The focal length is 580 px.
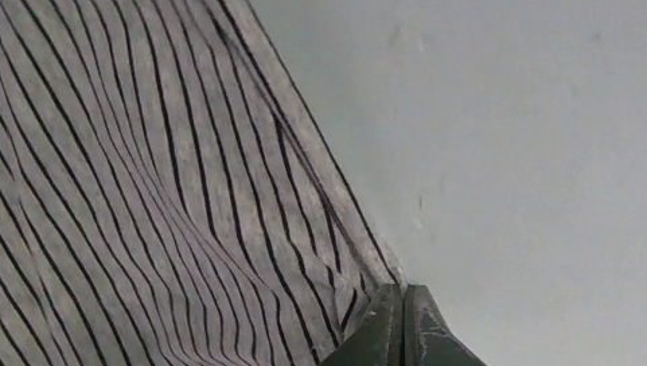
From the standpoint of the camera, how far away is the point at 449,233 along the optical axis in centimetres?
14.0

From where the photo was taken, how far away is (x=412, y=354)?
0.313 feet

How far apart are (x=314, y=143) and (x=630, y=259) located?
8.1 cm

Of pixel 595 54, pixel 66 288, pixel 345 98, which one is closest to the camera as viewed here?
pixel 595 54

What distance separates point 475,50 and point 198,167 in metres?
0.081

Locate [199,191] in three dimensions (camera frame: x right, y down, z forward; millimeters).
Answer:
(-33, 3, 167)

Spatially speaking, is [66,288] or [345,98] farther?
[66,288]

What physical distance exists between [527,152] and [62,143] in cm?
13.2

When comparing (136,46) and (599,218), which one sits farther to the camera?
(136,46)

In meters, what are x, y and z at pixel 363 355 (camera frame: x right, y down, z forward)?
(0.007, 0.028, 0.093)

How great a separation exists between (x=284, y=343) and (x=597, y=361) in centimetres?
8.8

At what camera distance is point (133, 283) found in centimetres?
18.9

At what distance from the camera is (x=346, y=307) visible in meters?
0.160

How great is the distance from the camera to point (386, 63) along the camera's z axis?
0.134m

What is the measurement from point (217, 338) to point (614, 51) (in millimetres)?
137

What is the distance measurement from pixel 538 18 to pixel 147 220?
0.122m

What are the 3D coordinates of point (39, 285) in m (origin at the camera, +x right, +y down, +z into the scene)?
(-0.090, 0.034, 0.200)

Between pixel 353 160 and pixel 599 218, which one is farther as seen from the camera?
pixel 353 160

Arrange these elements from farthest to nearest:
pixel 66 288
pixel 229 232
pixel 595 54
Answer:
pixel 66 288 > pixel 229 232 > pixel 595 54

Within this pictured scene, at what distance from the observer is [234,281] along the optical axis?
0.564 ft

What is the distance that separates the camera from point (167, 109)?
16.3 centimetres

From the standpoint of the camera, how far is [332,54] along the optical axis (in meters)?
0.139

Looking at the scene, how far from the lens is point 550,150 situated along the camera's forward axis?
4.90 inches
